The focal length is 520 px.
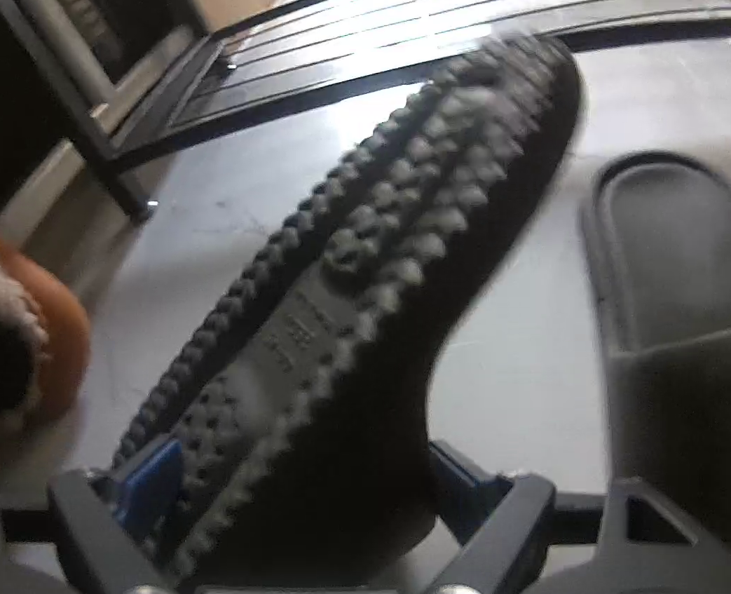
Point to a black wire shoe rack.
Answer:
(434, 15)

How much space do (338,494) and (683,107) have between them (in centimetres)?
33.8

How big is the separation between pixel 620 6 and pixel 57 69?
1.701 feet

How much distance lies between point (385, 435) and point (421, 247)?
0.042 meters

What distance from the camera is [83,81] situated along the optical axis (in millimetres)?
444

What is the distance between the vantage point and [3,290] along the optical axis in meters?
0.249

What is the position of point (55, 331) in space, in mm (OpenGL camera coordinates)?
(-181, -19, -265)

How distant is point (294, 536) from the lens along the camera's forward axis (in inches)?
4.17

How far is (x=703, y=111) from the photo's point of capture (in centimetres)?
28.2

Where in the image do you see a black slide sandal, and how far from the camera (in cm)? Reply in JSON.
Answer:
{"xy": [714, 296], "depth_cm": 17.4}

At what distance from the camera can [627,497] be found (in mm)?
86

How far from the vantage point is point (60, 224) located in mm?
473

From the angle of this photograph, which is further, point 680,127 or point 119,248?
point 119,248

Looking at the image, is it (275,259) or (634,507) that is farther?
(275,259)

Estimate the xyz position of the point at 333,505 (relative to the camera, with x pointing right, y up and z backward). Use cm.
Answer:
(-0.6, -4.7, -11.0)

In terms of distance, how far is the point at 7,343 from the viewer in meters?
0.248

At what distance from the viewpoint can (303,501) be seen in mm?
106

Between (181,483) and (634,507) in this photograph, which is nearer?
(634,507)

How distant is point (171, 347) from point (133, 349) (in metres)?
0.032
